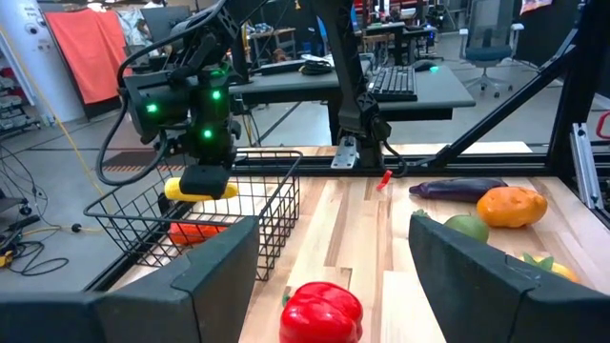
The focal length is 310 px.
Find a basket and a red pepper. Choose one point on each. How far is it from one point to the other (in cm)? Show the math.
Basket: at (149, 229), depth ~ 54.6 cm
Red pepper: at (320, 319), depth ~ 30.1 cm
Offset across the image ~ 29.8 cm
Depth offset = 54.6 - 30.1 = 24.5 cm
Distance = sqrt(offset across the image**2 + depth offset**2) = sqrt(29.8**2 + 24.5**2) = 38.6 cm
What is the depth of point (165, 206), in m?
0.65
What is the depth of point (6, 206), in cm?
263.6
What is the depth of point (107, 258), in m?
2.02
